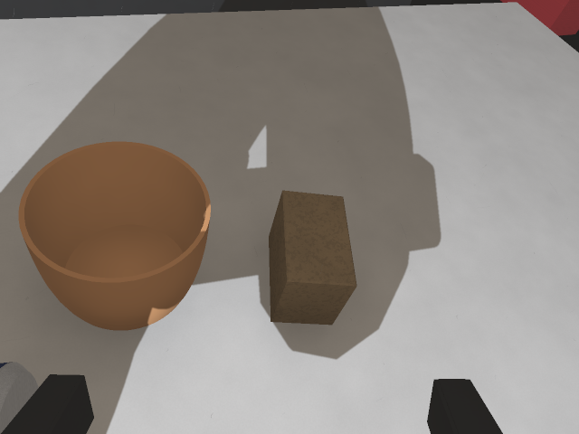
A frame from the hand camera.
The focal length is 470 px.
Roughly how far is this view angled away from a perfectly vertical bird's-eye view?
Approximately 40°.

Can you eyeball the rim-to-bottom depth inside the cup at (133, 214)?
Approximately 2.4 inches.

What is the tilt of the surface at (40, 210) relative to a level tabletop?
Approximately 88°.

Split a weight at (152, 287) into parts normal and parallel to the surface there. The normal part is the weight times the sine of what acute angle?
Approximately 1°.

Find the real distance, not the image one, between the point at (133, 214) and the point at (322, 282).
Approximately 5.0 inches.

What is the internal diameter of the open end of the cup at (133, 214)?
Approximately 3.2 inches.

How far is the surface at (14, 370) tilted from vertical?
Approximately 21°.

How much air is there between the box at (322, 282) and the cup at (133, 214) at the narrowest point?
Approximately 1.6 inches.

